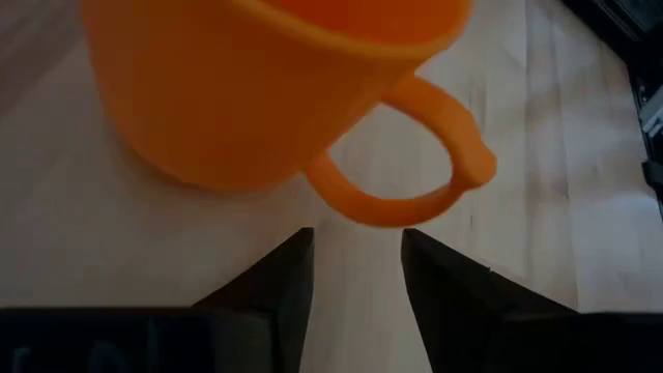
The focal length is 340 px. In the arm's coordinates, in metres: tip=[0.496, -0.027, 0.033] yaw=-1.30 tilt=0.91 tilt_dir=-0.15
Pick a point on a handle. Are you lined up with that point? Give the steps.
Handle: at (415, 96)
Where the gripper would land if it went straight down: (319, 270)
Gap right in the picture ~ -0.012 m (as if seen from straight overhead; perspective puts the point's pixel right of the landing spot)
Gap up in the picture ~ 0.023 m
Picture right, in the arm's axes = (cos(yaw), sin(yaw)) = (cos(-1.30), sin(-1.30)) = (0.267, -0.964)
Picture up, in the arm's axes = (-sin(yaw), cos(yaw)) = (0.964, 0.267)
Move = gap right * picture right + gap up * picture up = -0.012 * (0.267, -0.964) + 0.023 * (0.964, 0.267) = (0.019, 0.018) m
New position = tip + move = (0.496, -0.027) + (0.019, 0.018) = (0.515, -0.009) m
Distance to move = sqrt(0.019**2 + 0.018**2) = 0.026 m
Lined up (within 0.02 m)? 0.026 >= 0.02, so no
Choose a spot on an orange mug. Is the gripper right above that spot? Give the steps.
Orange mug: at (240, 81)
Where the gripper would land if it went straight down: (319, 270)
Gap right in the picture ~ -0.052 m
Gap up in the picture ~ 0.012 m
Picture right, in the arm's axes = (cos(yaw), sin(yaw)) = (cos(-1.30), sin(-1.30)) = (0.267, -0.964)
Picture up, in the arm's axes = (-sin(yaw), cos(yaw)) = (0.964, 0.267)
Move = gap right * picture right + gap up * picture up = -0.052 * (0.267, -0.964) + 0.012 * (0.964, 0.267) = (-0.002, 0.053) m
New position = tip + move = (0.496, -0.027) + (-0.002, 0.053) = (0.494, 0.026) m
Distance to move = sqrt((-0.002)**2 + 0.053**2) = 0.053 m
Lined up (within 0.02 m)? 0.053 >= 0.02, so no
